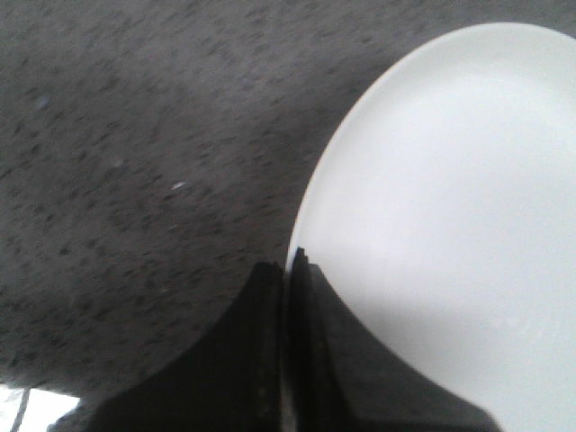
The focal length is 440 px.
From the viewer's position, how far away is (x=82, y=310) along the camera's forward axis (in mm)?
158

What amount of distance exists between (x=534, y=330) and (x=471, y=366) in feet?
0.108

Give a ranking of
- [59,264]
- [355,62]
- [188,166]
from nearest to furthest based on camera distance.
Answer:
[59,264] < [188,166] < [355,62]

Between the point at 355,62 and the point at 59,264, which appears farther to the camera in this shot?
the point at 355,62

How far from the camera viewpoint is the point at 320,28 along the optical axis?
0.209 meters

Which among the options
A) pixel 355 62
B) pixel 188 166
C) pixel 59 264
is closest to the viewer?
pixel 59 264

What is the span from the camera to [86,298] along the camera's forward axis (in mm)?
159

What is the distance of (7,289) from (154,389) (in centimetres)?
11.8

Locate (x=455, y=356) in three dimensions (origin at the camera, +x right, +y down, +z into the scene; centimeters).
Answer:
(6.6, 6.3, 17.5)

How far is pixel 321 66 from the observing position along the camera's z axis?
8.12 inches

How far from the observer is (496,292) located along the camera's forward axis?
18.0cm

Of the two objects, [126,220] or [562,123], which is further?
[562,123]

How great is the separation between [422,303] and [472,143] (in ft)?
0.221

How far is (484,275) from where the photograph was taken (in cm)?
17.9

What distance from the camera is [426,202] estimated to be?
0.172 m

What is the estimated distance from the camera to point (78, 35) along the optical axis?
0.175 m

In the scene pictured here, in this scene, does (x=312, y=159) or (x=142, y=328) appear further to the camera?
(x=312, y=159)

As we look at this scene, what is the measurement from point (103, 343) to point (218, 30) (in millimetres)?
134

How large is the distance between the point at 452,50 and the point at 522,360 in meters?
0.128

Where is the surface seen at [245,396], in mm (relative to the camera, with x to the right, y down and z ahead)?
(-6, 27, 61)

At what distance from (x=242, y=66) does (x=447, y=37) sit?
0.278ft

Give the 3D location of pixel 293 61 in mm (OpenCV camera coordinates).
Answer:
(2, -61, 202)

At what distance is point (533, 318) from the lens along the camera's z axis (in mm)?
185
